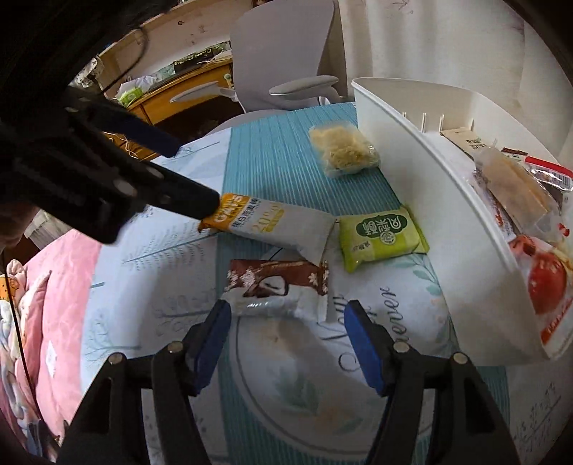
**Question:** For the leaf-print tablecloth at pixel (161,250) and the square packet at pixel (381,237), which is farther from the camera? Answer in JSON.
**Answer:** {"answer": "leaf-print tablecloth"}

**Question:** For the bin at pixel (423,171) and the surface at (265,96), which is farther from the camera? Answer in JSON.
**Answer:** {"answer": "surface at (265,96)"}

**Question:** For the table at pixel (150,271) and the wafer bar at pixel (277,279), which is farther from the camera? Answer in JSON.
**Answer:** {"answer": "table"}

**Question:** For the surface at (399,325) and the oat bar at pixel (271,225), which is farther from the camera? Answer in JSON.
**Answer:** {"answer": "oat bar at pixel (271,225)"}

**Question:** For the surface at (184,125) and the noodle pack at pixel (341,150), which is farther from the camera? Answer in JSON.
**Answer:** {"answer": "surface at (184,125)"}

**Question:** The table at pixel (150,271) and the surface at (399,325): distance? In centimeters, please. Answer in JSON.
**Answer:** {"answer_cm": 25.0}

